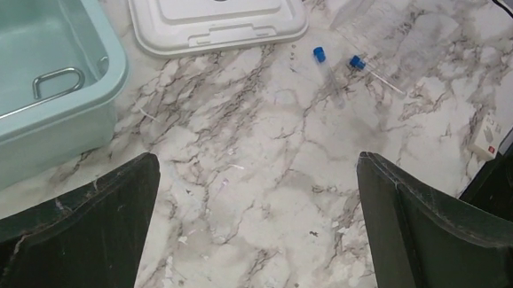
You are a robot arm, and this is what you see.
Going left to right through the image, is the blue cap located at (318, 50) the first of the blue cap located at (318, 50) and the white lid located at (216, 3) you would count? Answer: no
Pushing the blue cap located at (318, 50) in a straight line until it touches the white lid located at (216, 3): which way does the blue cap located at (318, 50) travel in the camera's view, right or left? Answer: left
